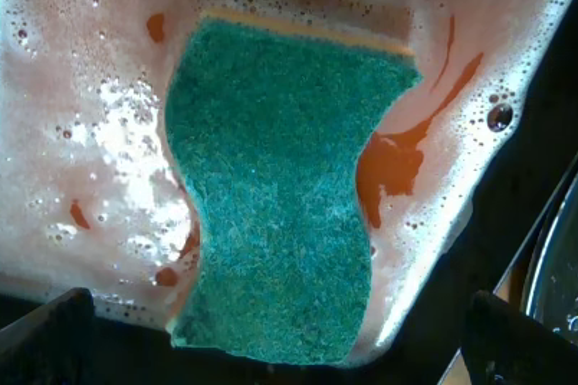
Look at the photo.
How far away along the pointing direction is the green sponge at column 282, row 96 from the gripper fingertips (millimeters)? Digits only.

61

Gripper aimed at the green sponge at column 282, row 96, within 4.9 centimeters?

yes

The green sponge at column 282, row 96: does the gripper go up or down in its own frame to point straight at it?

up

